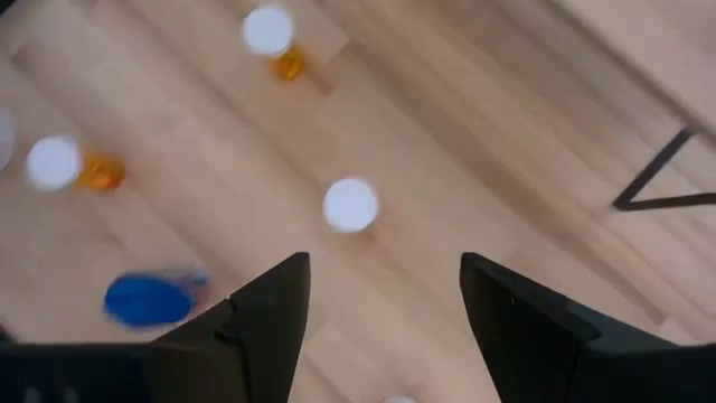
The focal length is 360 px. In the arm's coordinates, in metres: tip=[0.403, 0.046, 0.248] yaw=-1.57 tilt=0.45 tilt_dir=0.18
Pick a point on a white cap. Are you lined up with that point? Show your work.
White cap: pixel (351, 199)
Where the gripper would land: (387, 243)
Error right in the picture ≈ -0.029 m
Error up in the picture ≈ 0.038 m
Picture right, in the arm's axes = (cos(yaw), sin(yaw)) = (cos(-1.57), sin(-1.57)) = (0.001, -1.000)
Picture up, in the arm's axes = (-sin(yaw), cos(yaw)) = (1.000, 0.001)
Move = error right × picture right + error up × picture up = -0.029 × (0.001, -1.000) + 0.038 × (1.000, 0.001) = (0.038, 0.029) m
Goal = tip + move = (0.403, 0.046) + (0.038, 0.029) = (0.441, 0.075) m
Distance to move = √(0.038² + 0.029²) = 0.048 m
Lined up (within 0.02 m)? 0.048 ≥ 0.02, so no
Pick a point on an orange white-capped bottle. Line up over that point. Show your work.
Orange white-capped bottle: pixel (270, 28)
Where the gripper would land: (387, 243)
Error right in the picture ≈ -0.101 m
Error up in the picture ≈ 0.188 m
Picture right, in the arm's axes = (cos(yaw), sin(yaw)) = (cos(-1.57), sin(-1.57)) = (0.001, -1.000)
Picture up, in the arm's axes = (-sin(yaw), cos(yaw)) = (1.000, 0.001)
Move = error right × picture right + error up × picture up = -0.101 × (0.001, -1.000) + 0.188 × (1.000, 0.001) = (0.188, 0.101) m
Goal = tip + move = (0.403, 0.046) + (0.188, 0.101) = (0.591, 0.147) m
Distance to move = √(0.188² + 0.101²) = 0.213 m
Lined up already (within 0.02 m)? 0.213 ≥ 0.02, so no
